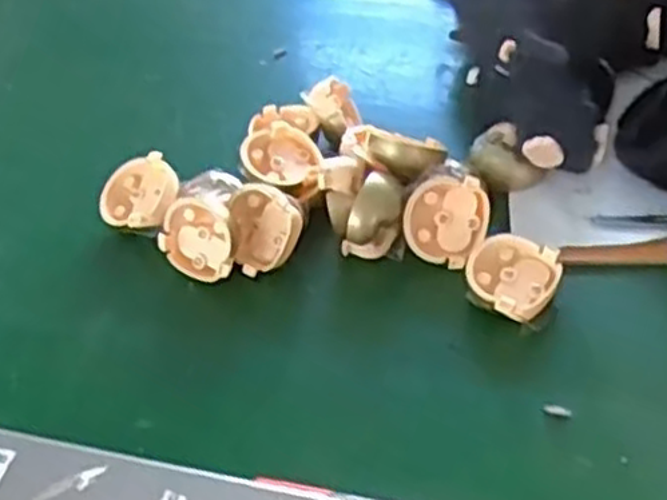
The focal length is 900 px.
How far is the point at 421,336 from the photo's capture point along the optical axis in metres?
0.49

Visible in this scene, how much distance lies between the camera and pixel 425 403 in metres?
0.46

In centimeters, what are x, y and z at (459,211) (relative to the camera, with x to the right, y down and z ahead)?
(7.2, -2.2, 51.4)

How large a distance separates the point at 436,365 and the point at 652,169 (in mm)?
174

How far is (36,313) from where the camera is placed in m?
0.52

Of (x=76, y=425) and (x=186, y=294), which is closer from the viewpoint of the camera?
(x=76, y=425)

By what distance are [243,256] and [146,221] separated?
6.5cm

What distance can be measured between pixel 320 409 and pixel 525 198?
7.37 inches

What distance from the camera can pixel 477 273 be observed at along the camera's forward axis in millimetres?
486

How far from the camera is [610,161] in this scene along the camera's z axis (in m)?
0.55

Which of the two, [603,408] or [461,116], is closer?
[603,408]

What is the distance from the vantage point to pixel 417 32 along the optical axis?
27.29 inches

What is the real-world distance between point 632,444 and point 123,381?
26.4cm

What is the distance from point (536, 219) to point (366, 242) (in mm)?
105

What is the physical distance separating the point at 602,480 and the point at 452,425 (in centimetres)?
7.4

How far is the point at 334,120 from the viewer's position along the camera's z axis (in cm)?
57.4

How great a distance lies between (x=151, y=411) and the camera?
47.4 cm

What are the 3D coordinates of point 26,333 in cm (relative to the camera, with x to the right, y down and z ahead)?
(-17.6, 4.8, 51.1)

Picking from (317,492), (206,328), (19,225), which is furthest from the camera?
(19,225)

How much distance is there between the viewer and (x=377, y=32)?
691 mm

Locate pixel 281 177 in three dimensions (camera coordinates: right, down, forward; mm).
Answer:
(-31, -44, 541)

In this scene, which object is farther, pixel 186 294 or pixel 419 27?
pixel 419 27

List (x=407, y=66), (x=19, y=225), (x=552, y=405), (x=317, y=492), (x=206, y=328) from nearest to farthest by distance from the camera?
(x=317, y=492) → (x=552, y=405) → (x=206, y=328) → (x=19, y=225) → (x=407, y=66)
